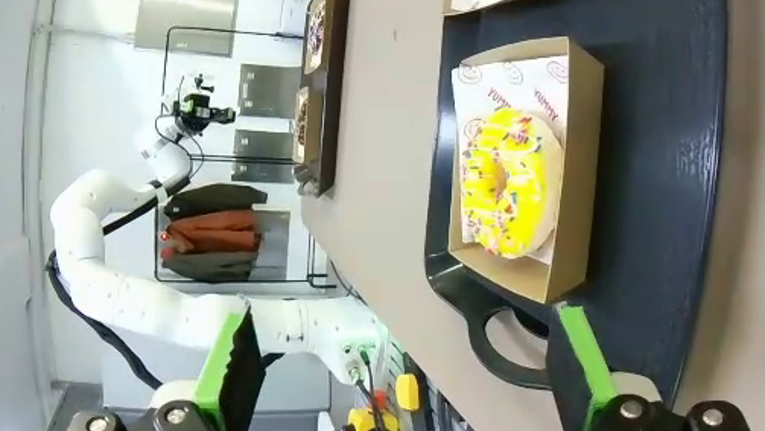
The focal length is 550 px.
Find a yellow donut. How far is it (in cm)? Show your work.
Position in the image: (513, 163)
Opposite edges: (499, 255), (518, 112)
Size in pixels = sqrt((518 - 499)^2 + (255 - 112)^2) = 144 px
Physical size ≈ 8.9 cm
Distance = focal length * physical size / size in pixels = 550 * 8.9 / 144 = 34.0 cm
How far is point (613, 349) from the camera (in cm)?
27.6
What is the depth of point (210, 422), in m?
0.095
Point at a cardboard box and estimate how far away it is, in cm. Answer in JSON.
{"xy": [533, 279], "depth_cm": 33.6}
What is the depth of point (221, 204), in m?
4.085
